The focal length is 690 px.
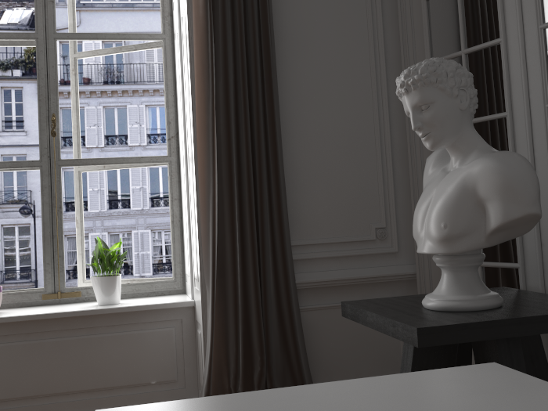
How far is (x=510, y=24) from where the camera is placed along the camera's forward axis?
9.76 feet

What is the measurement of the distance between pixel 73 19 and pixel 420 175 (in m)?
2.47

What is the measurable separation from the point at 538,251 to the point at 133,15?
5.17 m

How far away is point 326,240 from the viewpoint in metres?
3.58

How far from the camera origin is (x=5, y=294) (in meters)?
3.87

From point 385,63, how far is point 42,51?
194 centimetres

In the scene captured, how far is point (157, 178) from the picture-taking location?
689cm

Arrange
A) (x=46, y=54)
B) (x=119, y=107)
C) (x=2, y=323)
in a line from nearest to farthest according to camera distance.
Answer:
(x=2, y=323)
(x=46, y=54)
(x=119, y=107)

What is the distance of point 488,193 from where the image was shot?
90.9 inches

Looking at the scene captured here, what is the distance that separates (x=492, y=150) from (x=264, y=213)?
126 centimetres

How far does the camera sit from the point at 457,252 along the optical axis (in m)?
2.38

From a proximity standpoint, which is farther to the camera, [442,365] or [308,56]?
[308,56]

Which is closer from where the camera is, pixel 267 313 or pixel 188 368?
pixel 267 313

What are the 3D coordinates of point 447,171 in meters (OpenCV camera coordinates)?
(0.65, -0.13, 2.58)

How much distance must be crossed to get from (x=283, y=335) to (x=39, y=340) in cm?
126

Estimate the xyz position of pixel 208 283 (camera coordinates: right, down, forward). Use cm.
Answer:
(-31, 37, 334)

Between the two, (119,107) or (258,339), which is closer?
(258,339)

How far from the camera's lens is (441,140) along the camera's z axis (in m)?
2.46

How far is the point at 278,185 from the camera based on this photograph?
3394mm

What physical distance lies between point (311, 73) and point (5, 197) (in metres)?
4.08

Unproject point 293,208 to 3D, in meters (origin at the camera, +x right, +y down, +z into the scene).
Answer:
(0.10, 0.02, 3.56)

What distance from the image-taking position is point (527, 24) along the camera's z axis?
9.51 ft

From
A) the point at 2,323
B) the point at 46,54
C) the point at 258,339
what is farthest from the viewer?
the point at 46,54
